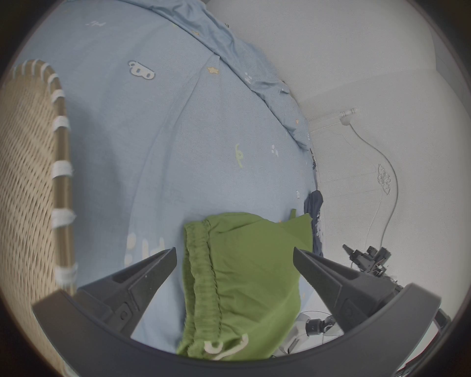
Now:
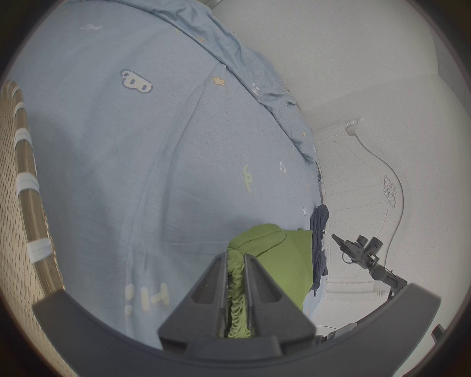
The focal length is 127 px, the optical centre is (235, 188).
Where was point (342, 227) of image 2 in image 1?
[335, 212]
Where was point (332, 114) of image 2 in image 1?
[327, 105]
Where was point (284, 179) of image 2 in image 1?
[276, 161]
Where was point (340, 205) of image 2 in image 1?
[335, 192]
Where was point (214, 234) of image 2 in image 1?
[208, 197]
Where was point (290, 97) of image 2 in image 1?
[283, 86]
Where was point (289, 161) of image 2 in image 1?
[281, 145]
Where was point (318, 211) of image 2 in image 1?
[312, 196]
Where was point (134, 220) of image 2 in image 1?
[139, 177]
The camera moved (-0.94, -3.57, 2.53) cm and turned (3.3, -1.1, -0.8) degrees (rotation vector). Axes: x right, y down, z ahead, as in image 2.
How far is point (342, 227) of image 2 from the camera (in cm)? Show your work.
Same point in image 1: (335, 212)
Lens distortion: too large to triangulate
Depth ≈ 72.9 cm
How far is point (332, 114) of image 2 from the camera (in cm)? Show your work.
Same point in image 1: (327, 105)
Lens distortion: too large to triangulate
Depth ≈ 106.8 cm
